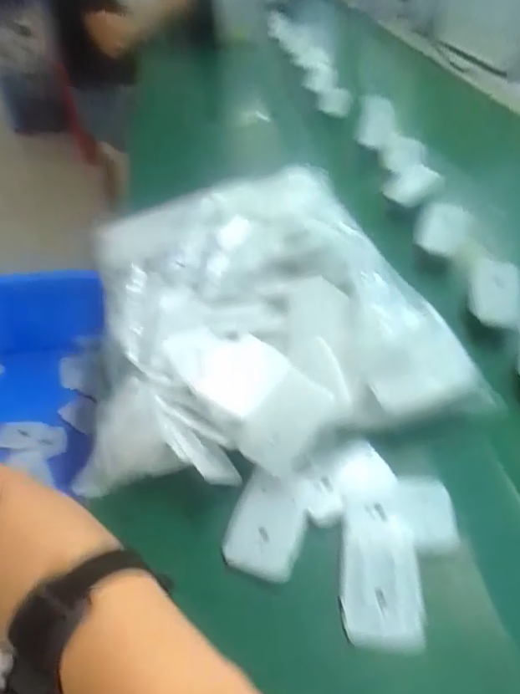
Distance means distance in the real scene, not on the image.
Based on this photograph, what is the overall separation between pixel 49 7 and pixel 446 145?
0.937 metres

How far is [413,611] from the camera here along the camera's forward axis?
285mm

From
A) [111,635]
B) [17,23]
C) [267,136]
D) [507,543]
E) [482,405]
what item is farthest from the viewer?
[17,23]

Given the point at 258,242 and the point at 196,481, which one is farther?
the point at 258,242

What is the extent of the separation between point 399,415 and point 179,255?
0.228m

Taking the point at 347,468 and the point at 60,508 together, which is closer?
the point at 60,508

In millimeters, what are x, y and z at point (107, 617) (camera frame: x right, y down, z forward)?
(-70, 125, 225)

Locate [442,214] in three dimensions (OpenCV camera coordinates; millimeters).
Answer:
(214, -155, 571)

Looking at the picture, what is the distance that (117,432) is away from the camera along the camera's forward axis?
13.72 inches

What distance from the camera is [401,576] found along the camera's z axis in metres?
0.296

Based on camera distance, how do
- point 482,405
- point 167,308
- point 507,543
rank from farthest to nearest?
point 167,308, point 482,405, point 507,543

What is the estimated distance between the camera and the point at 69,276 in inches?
27.73

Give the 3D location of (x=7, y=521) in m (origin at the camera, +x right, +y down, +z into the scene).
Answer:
(-0.138, 0.095, 0.265)

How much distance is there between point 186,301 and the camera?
1.331ft

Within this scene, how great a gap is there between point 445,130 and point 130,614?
3.420ft

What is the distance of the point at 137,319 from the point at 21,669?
24.4 cm

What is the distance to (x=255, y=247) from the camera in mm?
434

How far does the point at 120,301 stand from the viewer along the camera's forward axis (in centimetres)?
42.0

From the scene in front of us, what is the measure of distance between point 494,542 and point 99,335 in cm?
59.1

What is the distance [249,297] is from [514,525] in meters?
0.257

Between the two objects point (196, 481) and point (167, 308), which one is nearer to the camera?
point (196, 481)

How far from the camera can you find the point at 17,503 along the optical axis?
0.276 metres

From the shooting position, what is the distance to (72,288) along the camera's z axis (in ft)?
2.372
